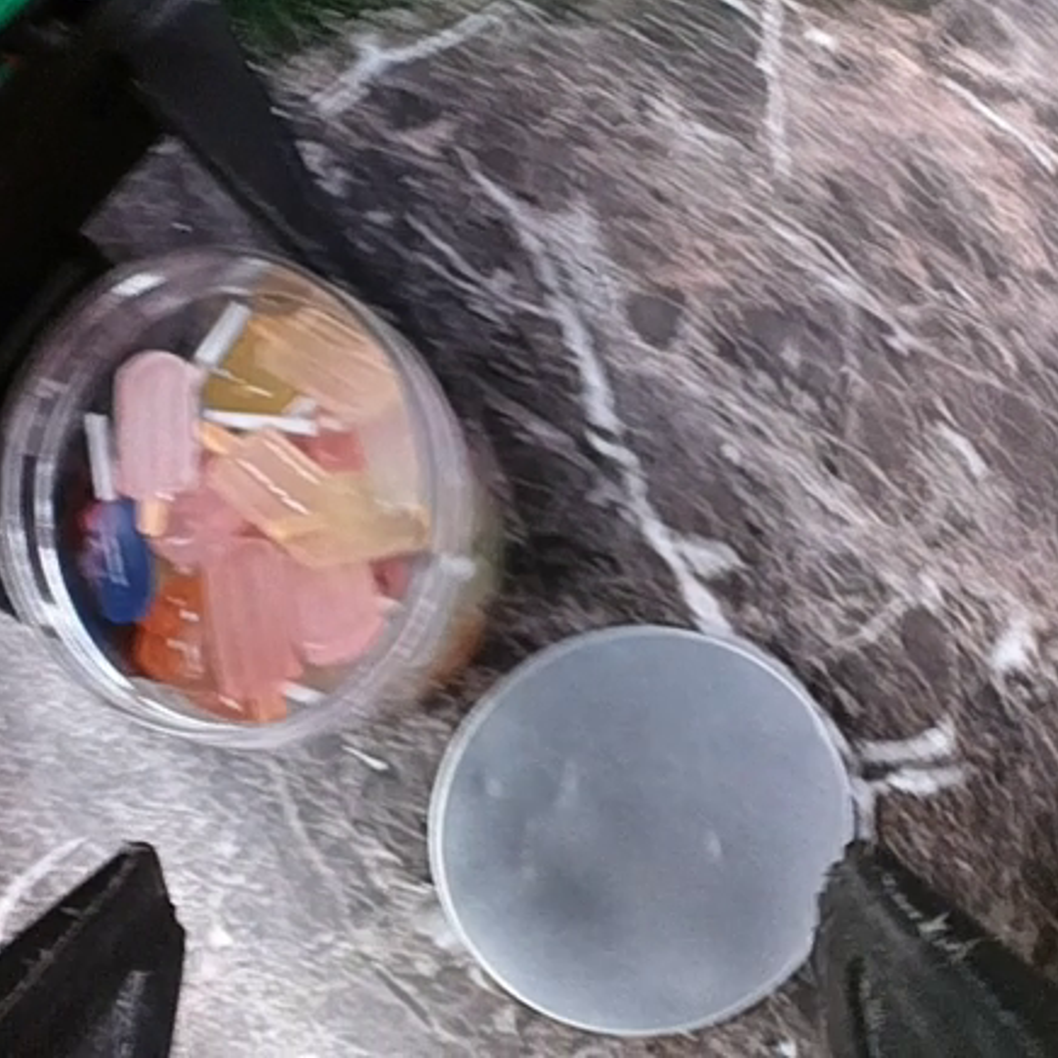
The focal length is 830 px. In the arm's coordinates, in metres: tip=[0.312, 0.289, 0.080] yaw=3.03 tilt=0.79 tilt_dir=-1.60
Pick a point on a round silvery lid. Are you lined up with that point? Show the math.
Round silvery lid: pixel (641, 821)
Going straight down, the gripper lands at: (530, 850)
Gap right in the image ~ 0.022 m
Gap up in the image ~ 0.004 m
Image right, in the arm's axes = (cos(yaw), sin(yaw)) = (cos(3.03), sin(3.03)) = (-0.994, 0.111)
Image up, in the arm's axes = (-sin(yaw), cos(yaw)) = (-0.111, -0.994)
Move = gap right * image right + gap up * image up = 0.022 * (-0.994, 0.111) + 0.004 * (-0.111, -0.994) = (-0.022, -0.002) m
Target = tip + move = (0.312, 0.289) + (-0.022, -0.002) = (0.290, 0.287) m
Length of the move = sqrt((-0.022)**2 + (-0.002)**2) = 0.022 m
Lined up (within 0.02 m)? 0.022 >= 0.02, so no
